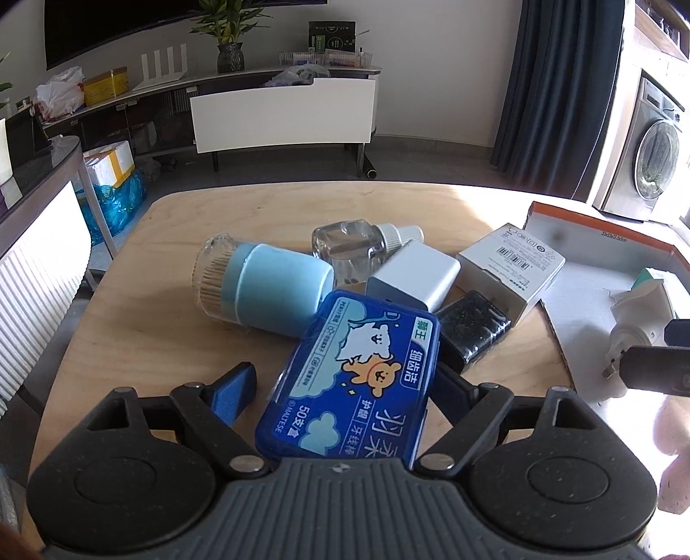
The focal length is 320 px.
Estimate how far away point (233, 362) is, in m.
0.164
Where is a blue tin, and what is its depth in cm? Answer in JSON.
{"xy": [350, 393], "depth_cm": 11.8}
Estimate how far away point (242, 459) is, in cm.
6.2
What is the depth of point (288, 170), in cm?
122.4
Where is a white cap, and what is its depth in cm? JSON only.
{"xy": [396, 238], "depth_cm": 20.8}
